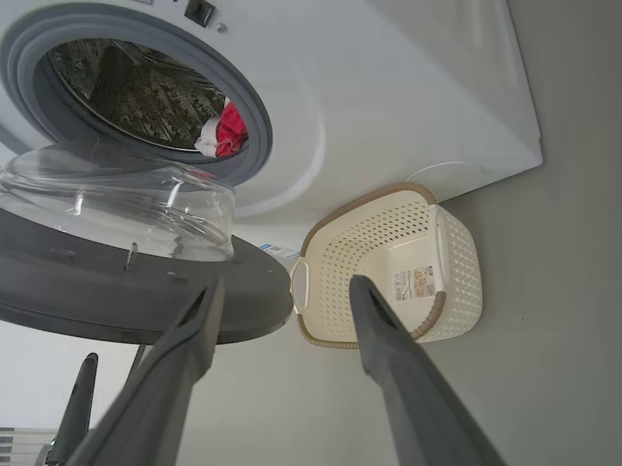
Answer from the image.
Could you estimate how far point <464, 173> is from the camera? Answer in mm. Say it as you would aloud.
four hundred eighty-six millimetres
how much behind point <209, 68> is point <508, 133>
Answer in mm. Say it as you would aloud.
sixty-seven millimetres
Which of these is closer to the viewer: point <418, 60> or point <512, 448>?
point <418, 60>
